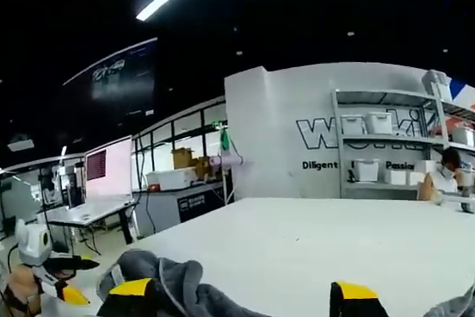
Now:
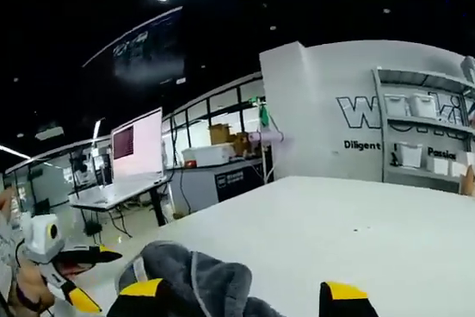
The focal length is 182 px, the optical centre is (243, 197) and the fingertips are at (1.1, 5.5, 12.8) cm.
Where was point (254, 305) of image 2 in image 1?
[204, 291]
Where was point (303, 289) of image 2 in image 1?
[260, 285]
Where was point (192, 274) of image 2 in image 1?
[160, 274]
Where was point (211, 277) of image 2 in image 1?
[173, 273]
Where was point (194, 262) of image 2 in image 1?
[161, 265]
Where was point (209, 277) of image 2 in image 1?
[171, 274]
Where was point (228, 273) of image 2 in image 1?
[182, 270]
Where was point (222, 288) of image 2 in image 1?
[180, 282]
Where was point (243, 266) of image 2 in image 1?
[195, 263]
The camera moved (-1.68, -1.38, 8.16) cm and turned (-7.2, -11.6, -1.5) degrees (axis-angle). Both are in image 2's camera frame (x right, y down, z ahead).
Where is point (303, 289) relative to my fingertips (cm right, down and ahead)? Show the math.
Match in image 1: (260, 285)
Lens distortion: too large to triangulate
Depth by eye ≈ 23.3 cm
Right of the camera ≈ 8.7 cm
Down from the camera ≈ 13.4 cm
From the fingertips = (right, down, depth) − fingertips = (8.7, 13.4, 23.3) − (1.1, 5.5, 12.8) = (7.6, 7.9, 10.5) cm
Between the fingers? no
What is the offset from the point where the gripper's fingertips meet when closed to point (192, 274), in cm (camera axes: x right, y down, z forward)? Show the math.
Match in image 1: (160, 274)
Lens distortion: too large to triangulate
Depth by eye ≈ 21.1 cm
Right of the camera ≈ -6.5 cm
Down from the camera ≈ 9.7 cm
From the fingertips = (right, down, depth) − fingertips = (-6.5, 9.7, 21.1) − (1.1, 5.5, 12.8) = (-7.6, 4.2, 8.3) cm
Between the fingers? no
